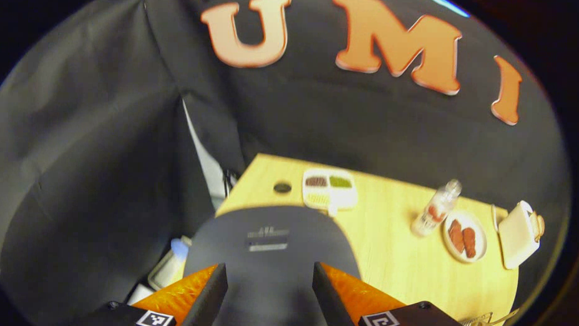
(1) Which of the two, the surface at column 425, row 105 or the surface at column 354, row 308, is further from the camera?
Solution: The surface at column 425, row 105.
(2) What's the distance from my viewpoint to the surface at column 385, row 281?
Solution: 329 millimeters.
(3) I want to know how far the surface at column 307, row 171 is from the camera.
Solution: 659 millimeters.
(4) What's the range from the camera to the surface at column 365, row 83?
Solution: 505 millimeters.
(5) Depth reading at the surface at column 420, row 120?
Solution: 499 millimeters.
